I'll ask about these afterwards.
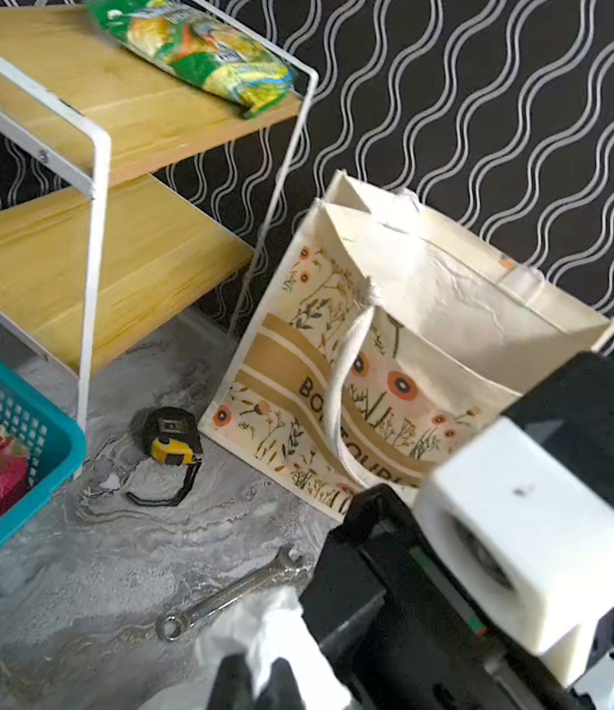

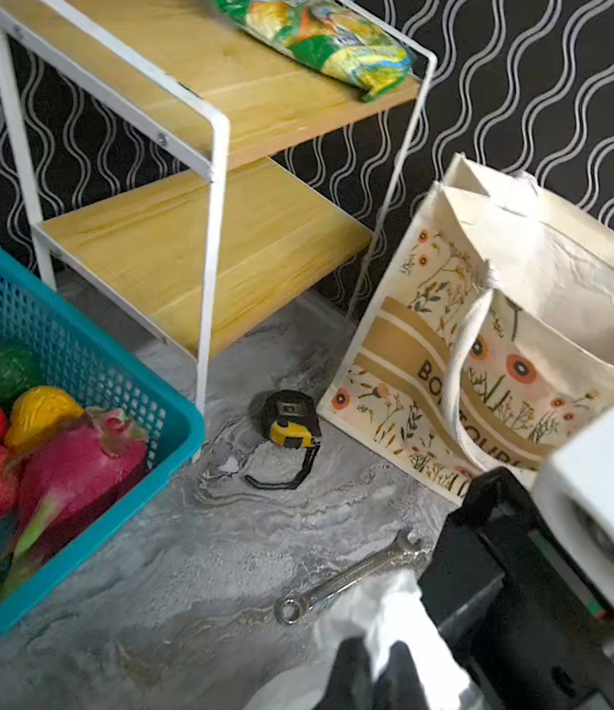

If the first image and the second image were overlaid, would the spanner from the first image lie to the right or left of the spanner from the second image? left
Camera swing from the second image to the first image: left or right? right
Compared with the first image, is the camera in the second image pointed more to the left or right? left
